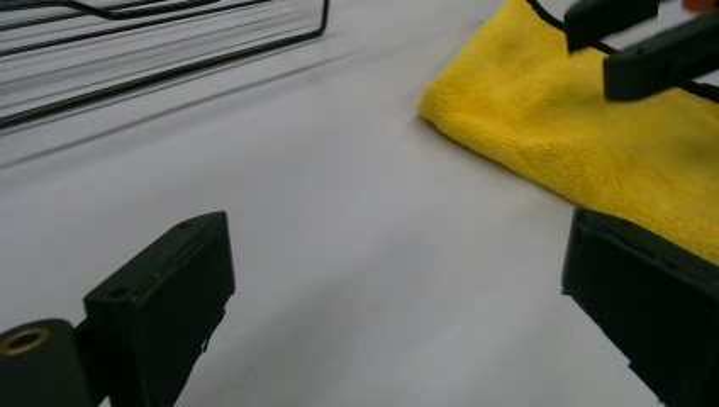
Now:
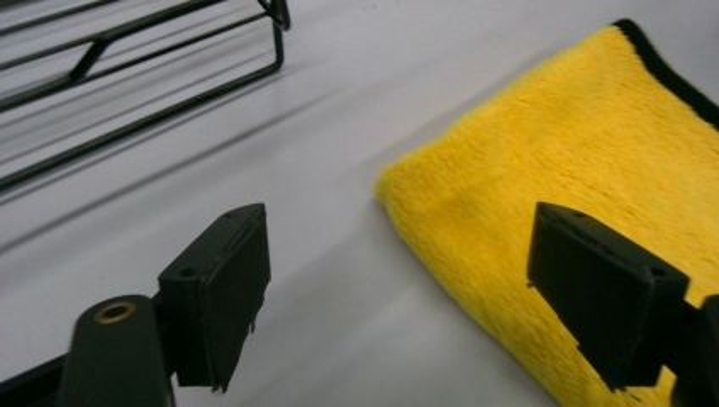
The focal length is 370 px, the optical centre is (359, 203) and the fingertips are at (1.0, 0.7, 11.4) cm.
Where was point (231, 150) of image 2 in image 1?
[292, 78]
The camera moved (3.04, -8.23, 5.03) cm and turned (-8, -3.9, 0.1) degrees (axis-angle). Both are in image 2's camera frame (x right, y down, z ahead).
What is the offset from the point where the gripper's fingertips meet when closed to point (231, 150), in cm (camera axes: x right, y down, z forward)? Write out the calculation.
Match in image 1: (292, 78)
Lens distortion: small
Corrected for the turn = (292, 78) rotated by (8, 3.9, -0.1) degrees = (314, 19)
Disparity in y = 19 - 150 = -131 px
Pixels from centre = 19 - 203 = -184 px
Depth = (focal length * move down - pixels from centre * move ahead) / disparity = (370 * (-8.23) - (-184) * 5.03) / (-131) = (-3045.1 - (-925.52)) / (-131) = -2119.58 / (-131) = 16.2 cm
Right of the camera = (x - centre x) * depth / focal length = (231 - 359) * 16.2 / 370 = -5.6 cm
Down from the camera = (y - centre y) * depth / focal length = (150 - 203) * 16.2 / 370 = -2.3 cm
From the fingertips = (right, down, depth) - fingertips = (-5.6, -2.3, 16.2) - (1.0, 0.7, 11.4) = (-6.6, -3.0, 4.8) cm
Is that point where the fingertips would close? no
